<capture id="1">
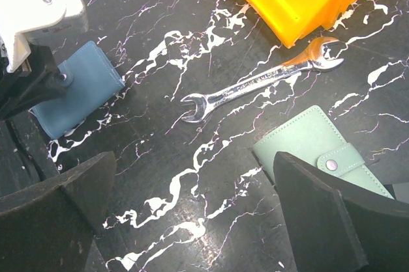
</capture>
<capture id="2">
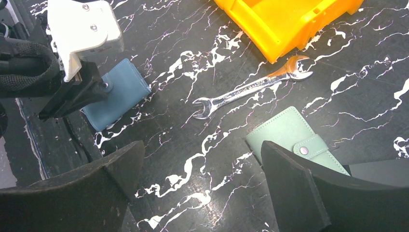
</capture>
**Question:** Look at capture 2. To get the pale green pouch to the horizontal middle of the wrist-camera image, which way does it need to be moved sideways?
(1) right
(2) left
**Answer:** (2)

